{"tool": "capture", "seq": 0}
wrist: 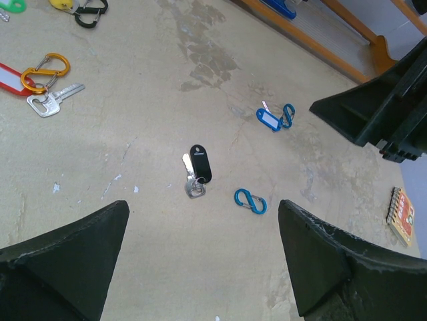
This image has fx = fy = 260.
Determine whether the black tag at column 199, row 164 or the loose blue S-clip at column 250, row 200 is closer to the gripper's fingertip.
the black tag
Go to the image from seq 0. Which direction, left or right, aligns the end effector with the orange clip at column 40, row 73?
left
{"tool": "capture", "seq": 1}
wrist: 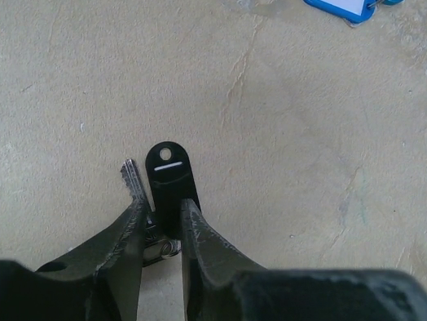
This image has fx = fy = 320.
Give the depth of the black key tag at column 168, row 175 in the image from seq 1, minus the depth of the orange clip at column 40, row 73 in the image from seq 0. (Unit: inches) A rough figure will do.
-4 inches
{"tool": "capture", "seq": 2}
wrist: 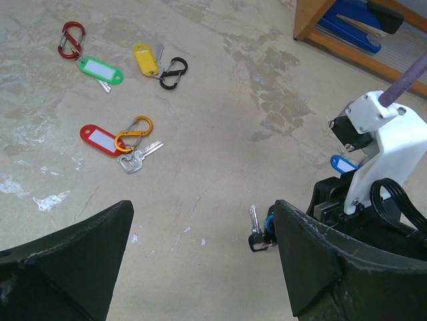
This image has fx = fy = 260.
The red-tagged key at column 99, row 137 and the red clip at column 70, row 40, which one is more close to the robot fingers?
the red-tagged key
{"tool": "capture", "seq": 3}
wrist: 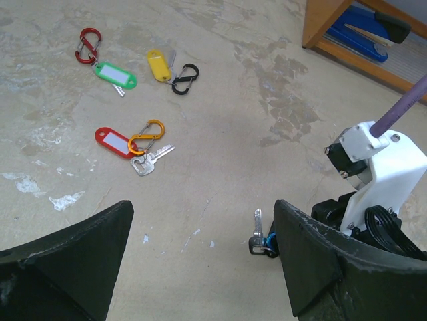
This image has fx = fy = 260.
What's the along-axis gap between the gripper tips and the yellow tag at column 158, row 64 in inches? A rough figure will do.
about 9 inches
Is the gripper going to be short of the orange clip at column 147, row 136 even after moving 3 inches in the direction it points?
yes
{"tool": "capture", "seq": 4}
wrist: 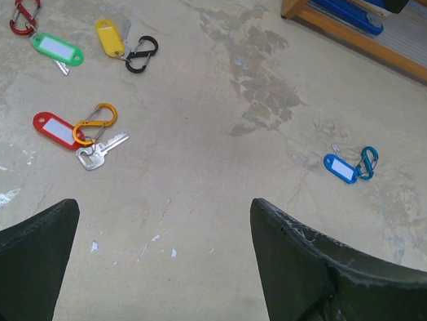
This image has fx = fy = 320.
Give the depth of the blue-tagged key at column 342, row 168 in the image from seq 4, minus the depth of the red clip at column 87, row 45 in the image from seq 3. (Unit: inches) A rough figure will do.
3 inches
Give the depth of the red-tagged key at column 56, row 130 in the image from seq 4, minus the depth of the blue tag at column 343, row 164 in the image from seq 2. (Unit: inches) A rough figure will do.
-3 inches
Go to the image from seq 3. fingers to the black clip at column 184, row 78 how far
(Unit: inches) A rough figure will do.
about 9 inches
